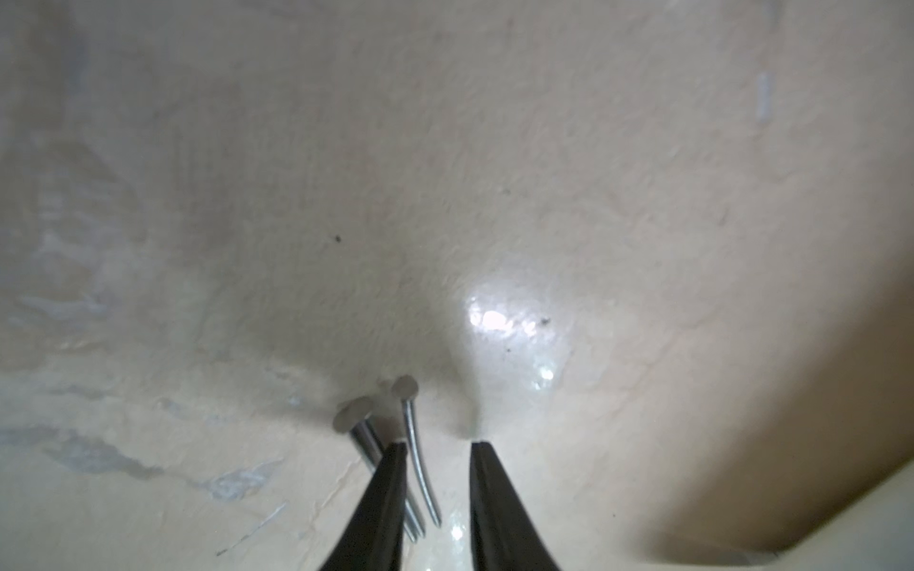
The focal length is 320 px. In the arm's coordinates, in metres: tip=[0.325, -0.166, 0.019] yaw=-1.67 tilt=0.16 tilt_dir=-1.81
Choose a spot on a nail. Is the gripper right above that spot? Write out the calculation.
Nail: at (404, 387)
Where the gripper would land: (444, 441)
Error right in the picture ≈ -0.010 m
Error up in the picture ≈ 0.024 m
Picture right, in the arm's axes = (cos(yaw), sin(yaw)) = (cos(-1.67), sin(-1.67)) = (-0.099, -0.995)
Picture up, in the arm's axes = (-sin(yaw), cos(yaw)) = (0.995, -0.099)
Move = error right × picture right + error up × picture up = -0.010 × (-0.099, -0.995) + 0.024 × (0.995, -0.099) = (0.025, 0.008) m
Target = tip + move = (0.325, -0.166) + (0.025, 0.008) = (0.350, -0.158) m
Distance to move = √(0.025² + 0.008²) = 0.026 m
Lined up (within 0.02 m)? 0.026 ≥ 0.02, so no
